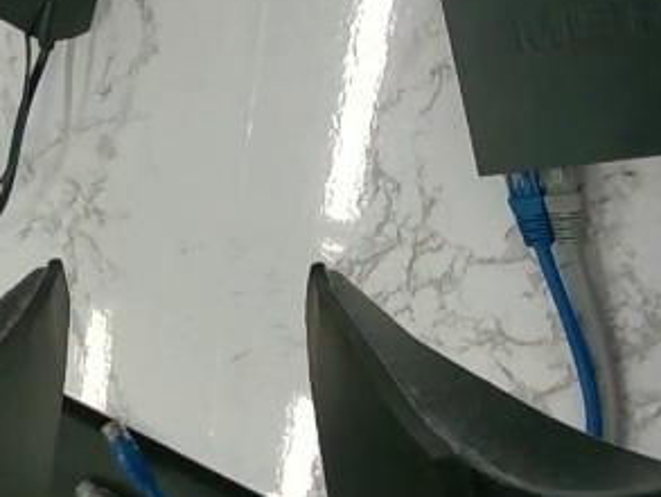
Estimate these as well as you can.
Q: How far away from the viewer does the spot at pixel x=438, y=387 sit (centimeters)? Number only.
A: 9.7
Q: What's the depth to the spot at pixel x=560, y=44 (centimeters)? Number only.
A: 31.9
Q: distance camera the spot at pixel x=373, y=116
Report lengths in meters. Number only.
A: 0.384
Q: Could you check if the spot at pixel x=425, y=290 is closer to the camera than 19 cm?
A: Nope.
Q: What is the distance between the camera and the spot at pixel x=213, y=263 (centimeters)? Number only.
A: 44.8
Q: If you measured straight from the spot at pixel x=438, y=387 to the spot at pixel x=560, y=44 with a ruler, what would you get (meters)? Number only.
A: 0.248
